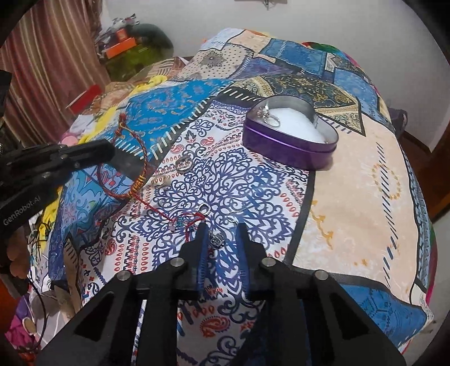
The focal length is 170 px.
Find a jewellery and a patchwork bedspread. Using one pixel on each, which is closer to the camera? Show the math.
Jewellery: at (183, 165), depth ≈ 19.7 cm
Patchwork bedspread: at (355, 220), depth ≈ 11.2 cm
Depths: 11.2 < 19.7
Closer to the camera: patchwork bedspread
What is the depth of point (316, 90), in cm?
23.8
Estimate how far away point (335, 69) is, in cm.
44.9
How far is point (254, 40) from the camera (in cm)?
54.0
